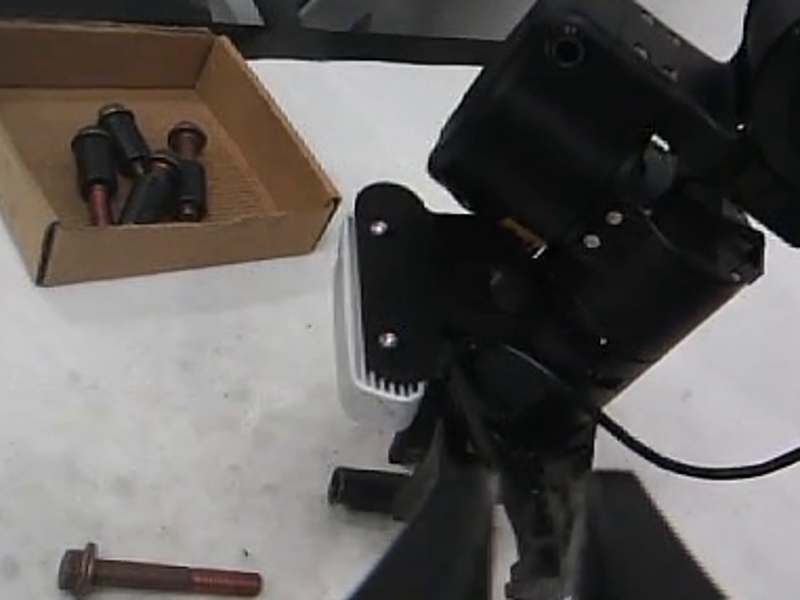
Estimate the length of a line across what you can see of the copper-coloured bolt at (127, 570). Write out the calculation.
Actual size ~ 6.0 cm
Edges: (59, 572), (225, 569)
Size in the image = sqrt((225 - 59)**2 + (572 - 569)**2) = 166 px
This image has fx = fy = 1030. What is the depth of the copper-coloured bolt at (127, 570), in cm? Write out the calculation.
Depth = focal length * actual size / size in the image = 1030 * 6.0 / 166 = 37.2 cm
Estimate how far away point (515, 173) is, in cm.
30.8
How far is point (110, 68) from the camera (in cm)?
60.0
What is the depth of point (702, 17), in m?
0.954
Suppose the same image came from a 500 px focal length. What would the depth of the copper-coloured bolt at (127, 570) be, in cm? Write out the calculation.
Depth = focal length * actual size / size in the image = 500 * 6.0 / 166 = 18.1 cm
